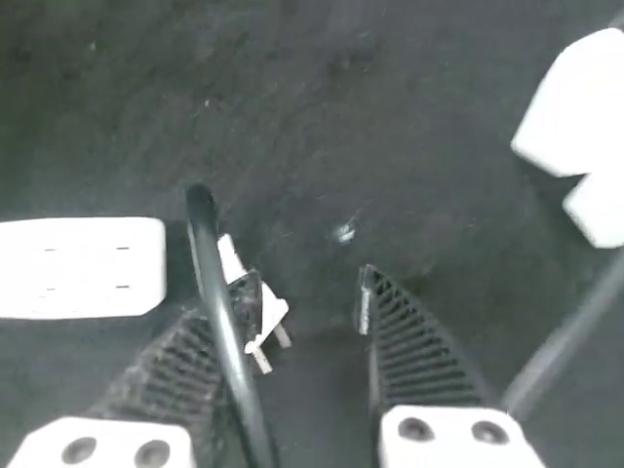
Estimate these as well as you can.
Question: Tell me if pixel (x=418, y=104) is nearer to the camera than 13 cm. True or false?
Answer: False

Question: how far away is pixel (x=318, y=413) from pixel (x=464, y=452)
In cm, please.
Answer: 10.9 cm

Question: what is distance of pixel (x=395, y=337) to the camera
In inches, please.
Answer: 3.9 in

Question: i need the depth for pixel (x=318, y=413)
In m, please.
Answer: 0.171 m

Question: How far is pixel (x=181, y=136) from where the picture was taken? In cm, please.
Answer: 16.1 cm

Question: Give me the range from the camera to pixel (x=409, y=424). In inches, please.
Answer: 3.0 in

